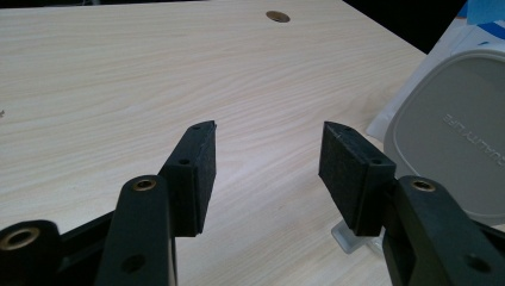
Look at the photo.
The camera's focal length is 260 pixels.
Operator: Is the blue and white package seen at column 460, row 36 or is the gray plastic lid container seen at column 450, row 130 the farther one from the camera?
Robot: The blue and white package.
